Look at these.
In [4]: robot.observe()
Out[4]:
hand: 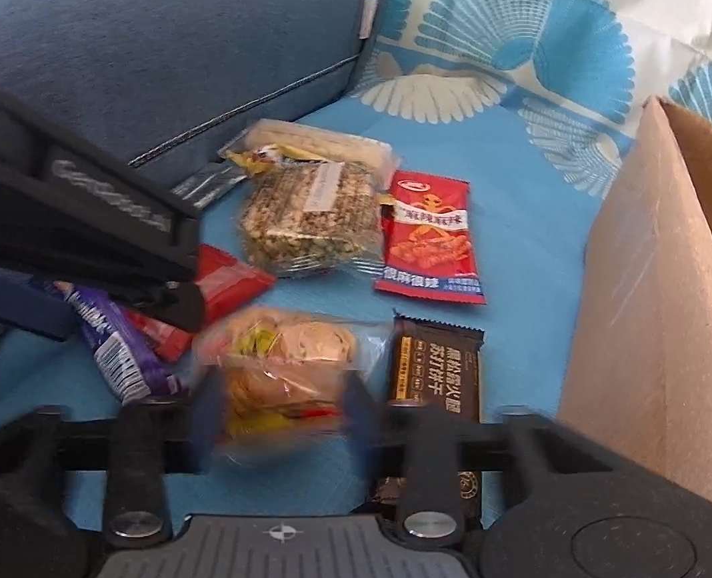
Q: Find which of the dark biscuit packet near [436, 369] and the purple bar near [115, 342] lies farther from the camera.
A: dark biscuit packet
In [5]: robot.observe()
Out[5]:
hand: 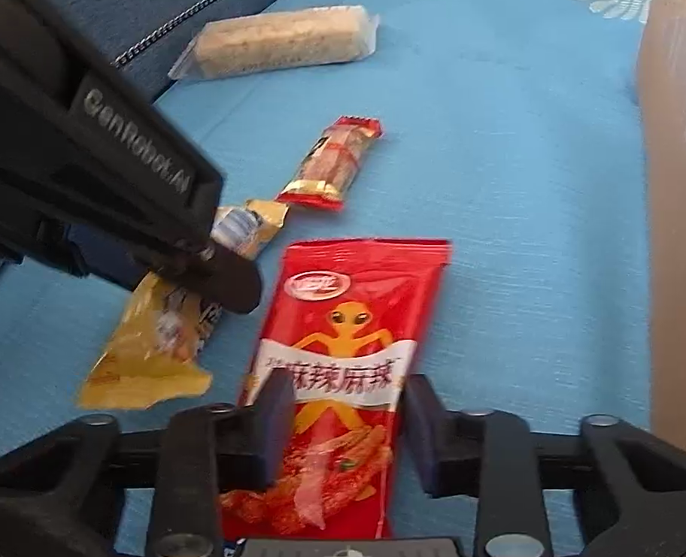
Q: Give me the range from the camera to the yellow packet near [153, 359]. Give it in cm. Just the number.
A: 16.0
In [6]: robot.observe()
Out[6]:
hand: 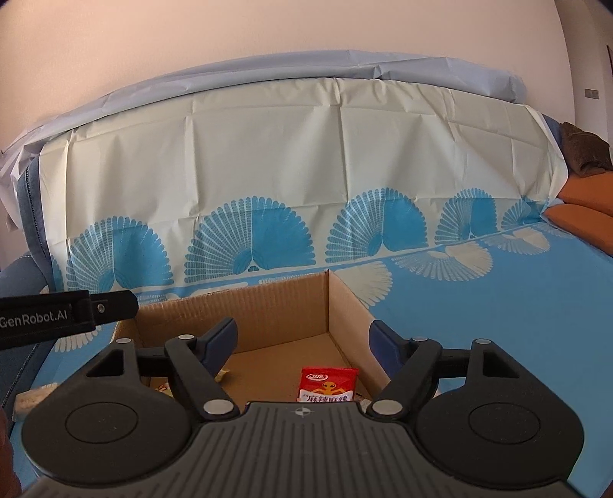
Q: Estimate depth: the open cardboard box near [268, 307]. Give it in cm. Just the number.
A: 36.1
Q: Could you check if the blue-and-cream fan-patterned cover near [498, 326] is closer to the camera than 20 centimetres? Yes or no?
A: no
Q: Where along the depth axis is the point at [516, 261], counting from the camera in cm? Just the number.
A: 56.6
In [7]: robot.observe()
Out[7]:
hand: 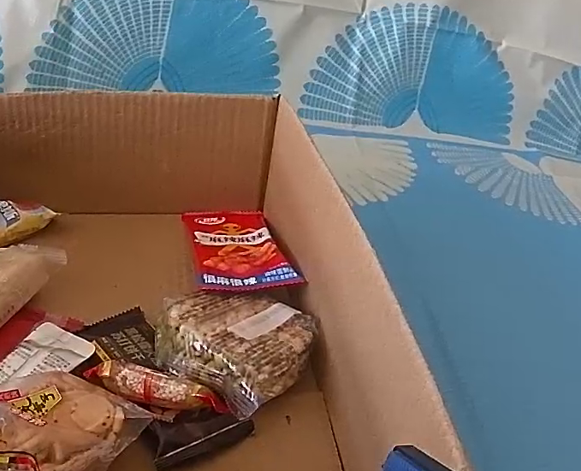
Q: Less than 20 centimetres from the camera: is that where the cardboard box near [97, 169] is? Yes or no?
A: no
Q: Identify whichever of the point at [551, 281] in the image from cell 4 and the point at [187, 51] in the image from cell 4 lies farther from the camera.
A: point at [551, 281] in the image from cell 4
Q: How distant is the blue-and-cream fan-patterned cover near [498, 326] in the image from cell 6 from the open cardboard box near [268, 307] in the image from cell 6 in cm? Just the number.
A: 37.9
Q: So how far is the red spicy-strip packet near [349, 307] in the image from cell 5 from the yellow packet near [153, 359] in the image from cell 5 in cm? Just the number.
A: 6.1
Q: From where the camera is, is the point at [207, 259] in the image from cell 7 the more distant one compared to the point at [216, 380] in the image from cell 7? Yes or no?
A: yes
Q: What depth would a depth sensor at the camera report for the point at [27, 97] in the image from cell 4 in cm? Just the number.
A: 18.7
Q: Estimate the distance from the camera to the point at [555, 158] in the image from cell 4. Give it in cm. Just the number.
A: 47.5
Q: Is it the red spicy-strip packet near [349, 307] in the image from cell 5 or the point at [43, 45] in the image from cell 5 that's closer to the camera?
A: point at [43, 45] in the image from cell 5
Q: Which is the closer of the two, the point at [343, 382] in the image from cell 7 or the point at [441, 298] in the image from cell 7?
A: point at [343, 382] in the image from cell 7
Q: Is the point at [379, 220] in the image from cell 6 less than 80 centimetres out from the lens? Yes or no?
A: yes
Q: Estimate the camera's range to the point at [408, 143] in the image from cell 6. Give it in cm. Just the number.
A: 62.0
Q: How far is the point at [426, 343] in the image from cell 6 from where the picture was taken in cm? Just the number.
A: 8.9
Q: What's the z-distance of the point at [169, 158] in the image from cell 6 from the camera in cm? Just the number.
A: 50.8
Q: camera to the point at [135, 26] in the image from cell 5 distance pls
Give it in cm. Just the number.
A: 29.9
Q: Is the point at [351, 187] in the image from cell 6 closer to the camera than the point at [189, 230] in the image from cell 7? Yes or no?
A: no
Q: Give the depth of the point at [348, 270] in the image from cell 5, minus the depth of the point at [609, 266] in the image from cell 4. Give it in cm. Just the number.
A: -9.9
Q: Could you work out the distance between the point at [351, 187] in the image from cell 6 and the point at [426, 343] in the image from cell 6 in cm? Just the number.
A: 55.5
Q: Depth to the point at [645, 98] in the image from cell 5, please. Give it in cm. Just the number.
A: 27.2
